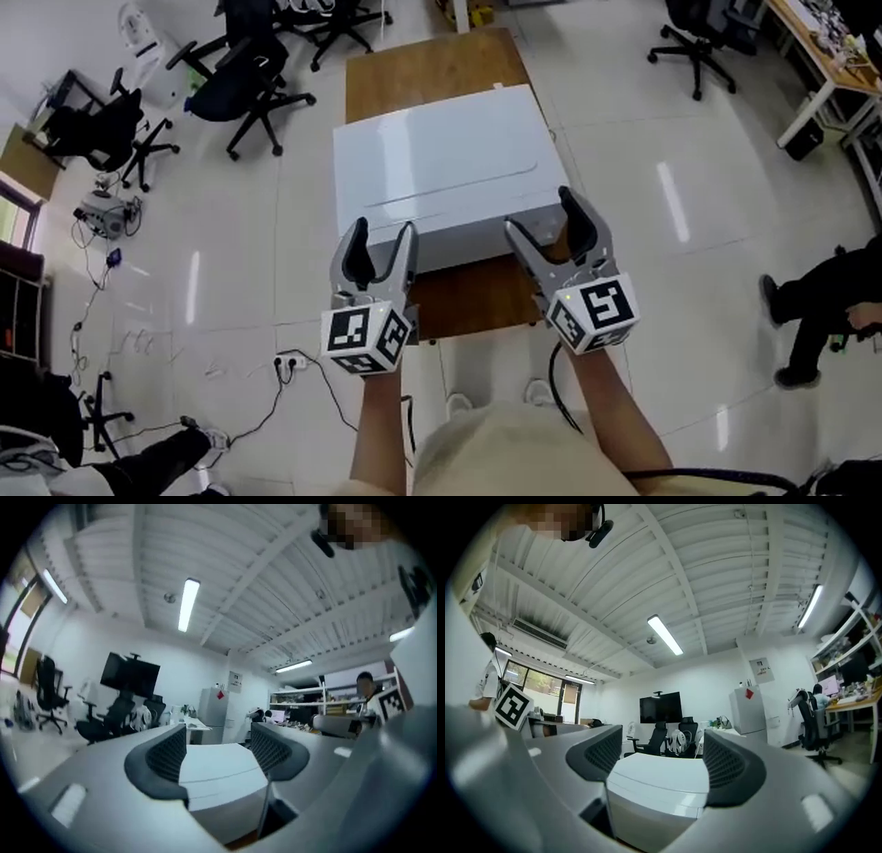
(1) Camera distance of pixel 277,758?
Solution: 55 millimeters.
